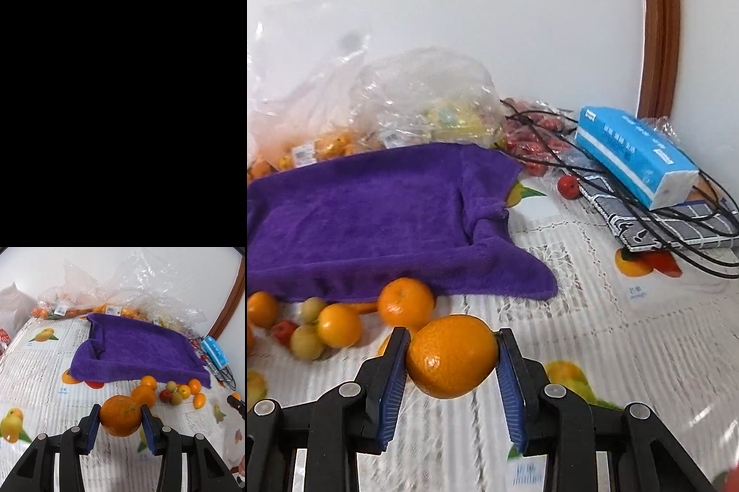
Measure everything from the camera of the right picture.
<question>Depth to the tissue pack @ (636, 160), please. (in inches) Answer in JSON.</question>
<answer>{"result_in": 10.0}</answer>
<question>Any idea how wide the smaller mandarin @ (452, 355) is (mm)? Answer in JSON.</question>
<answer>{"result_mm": 36}</answer>
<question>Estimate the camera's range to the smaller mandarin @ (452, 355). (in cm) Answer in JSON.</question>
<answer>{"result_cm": 10.0}</answer>
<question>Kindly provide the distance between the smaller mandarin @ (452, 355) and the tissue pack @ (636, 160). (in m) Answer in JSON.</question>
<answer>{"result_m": 0.293}</answer>
